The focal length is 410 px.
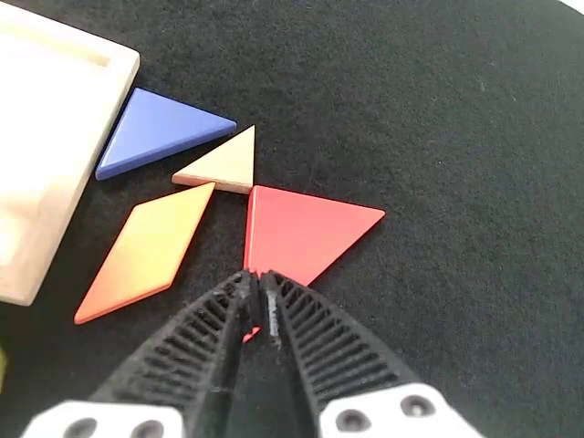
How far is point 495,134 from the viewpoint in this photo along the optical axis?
0.257m

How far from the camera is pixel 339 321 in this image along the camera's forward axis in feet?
0.350

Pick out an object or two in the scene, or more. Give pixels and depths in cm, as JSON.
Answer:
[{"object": "tray", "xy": [45, 146], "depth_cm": 16.2}, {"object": "small tan triangle", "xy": [224, 163], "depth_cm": 18.3}, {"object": "red triangle", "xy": [301, 227], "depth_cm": 18.0}, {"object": "orange parallelogram", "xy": [146, 251], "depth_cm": 15.7}, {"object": "blue triangle", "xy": [156, 129], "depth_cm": 17.7}]

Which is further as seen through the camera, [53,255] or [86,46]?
[86,46]

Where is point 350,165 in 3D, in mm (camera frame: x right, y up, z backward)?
(33, 24, -211)

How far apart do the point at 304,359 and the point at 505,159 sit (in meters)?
0.212

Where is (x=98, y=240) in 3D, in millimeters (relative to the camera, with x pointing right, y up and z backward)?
(-72, -11, -159)

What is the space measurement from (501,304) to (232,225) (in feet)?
0.461

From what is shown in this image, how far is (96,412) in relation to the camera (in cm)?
7.6

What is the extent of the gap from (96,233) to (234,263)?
0.179 ft

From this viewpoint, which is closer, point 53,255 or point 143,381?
point 143,381

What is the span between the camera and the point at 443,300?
0.198 meters

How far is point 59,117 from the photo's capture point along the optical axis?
168 millimetres

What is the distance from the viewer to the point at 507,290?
0.214 metres

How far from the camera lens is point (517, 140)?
0.859 ft

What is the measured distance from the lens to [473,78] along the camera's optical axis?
0.271 metres

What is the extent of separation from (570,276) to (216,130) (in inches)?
8.23

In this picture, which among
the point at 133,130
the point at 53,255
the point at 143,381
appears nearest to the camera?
the point at 143,381
